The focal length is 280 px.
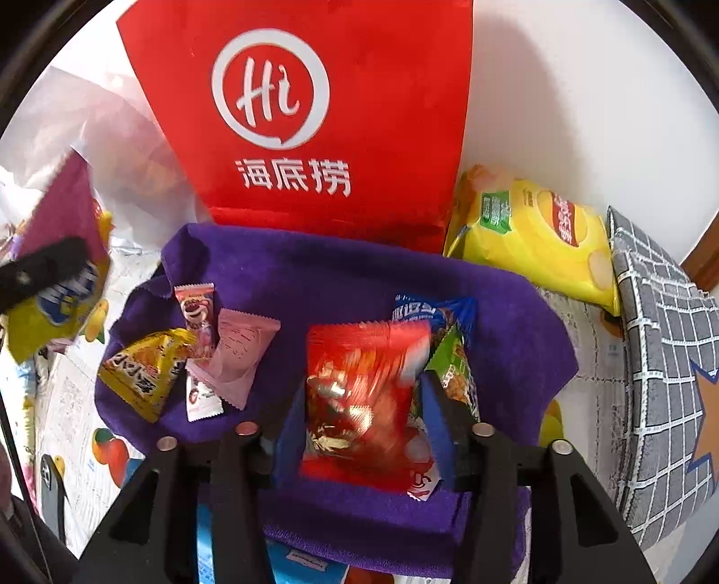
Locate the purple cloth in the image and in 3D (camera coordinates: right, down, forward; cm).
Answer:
(359, 278), at (-0.4, -2.1, 21.9)

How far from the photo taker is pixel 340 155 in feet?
0.482

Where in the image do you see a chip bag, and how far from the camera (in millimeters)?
[534, 243], 186 millimeters

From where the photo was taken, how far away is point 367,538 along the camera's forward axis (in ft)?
0.415

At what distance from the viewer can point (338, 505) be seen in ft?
0.466

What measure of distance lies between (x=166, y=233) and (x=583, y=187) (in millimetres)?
470

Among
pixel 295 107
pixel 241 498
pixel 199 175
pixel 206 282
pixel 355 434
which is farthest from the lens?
pixel 206 282

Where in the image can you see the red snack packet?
[364, 394]

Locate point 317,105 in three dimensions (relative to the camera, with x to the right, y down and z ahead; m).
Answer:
(-0.026, -0.108, 0.120)

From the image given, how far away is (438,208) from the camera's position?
16.3 cm

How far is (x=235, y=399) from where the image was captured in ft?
0.533

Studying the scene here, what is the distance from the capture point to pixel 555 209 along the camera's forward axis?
0.194m

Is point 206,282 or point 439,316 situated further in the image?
point 206,282

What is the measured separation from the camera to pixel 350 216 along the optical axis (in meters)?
0.189

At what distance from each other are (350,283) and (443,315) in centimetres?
7.8

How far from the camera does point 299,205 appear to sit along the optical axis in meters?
0.195

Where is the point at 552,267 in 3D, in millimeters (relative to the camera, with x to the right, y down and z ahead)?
(150, -30, 185)

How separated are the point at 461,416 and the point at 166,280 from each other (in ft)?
0.871

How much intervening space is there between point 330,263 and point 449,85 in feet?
0.516

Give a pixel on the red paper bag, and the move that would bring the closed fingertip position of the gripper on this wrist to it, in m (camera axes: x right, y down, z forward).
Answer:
[314,112], offset (-0.029, -0.143, -0.006)

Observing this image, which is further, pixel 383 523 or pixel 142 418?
pixel 142 418
